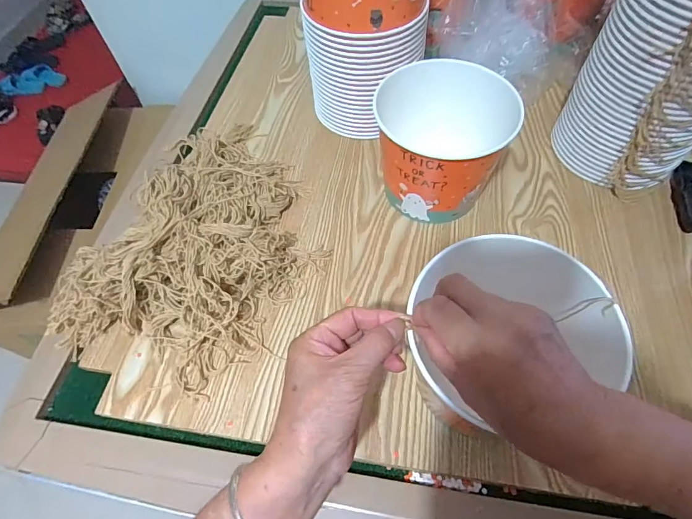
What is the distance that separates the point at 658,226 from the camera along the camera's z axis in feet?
1.653

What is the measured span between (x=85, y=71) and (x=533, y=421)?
2.602 m

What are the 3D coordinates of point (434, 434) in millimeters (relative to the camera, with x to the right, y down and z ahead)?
(87, 172, 387)

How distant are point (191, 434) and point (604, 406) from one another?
1.205 ft

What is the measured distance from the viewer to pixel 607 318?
30.9cm

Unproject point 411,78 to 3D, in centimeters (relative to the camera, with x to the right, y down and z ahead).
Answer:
(8.3, -22.6, 49.4)

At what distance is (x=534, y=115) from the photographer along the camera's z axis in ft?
2.015

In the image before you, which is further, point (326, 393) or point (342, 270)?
point (342, 270)

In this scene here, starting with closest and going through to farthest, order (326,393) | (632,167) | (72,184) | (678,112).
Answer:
(326,393) → (678,112) → (632,167) → (72,184)

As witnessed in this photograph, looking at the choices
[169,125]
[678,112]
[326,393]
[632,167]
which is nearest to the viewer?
[326,393]

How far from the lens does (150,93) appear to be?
123.5 cm

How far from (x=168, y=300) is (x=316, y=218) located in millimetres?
204

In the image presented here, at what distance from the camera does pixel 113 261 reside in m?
0.450

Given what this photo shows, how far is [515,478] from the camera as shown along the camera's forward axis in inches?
14.30

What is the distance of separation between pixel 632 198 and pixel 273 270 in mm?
486

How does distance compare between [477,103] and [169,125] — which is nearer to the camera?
[477,103]

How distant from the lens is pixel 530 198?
53.3 centimetres

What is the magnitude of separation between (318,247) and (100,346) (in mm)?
268

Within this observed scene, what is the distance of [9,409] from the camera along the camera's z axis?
1.428 feet

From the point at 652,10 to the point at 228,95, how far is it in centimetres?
58.6

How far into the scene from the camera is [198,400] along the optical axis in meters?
0.415

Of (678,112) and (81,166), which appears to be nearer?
(678,112)

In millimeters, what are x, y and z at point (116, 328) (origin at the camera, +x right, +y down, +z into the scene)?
(-257, 77, 459)
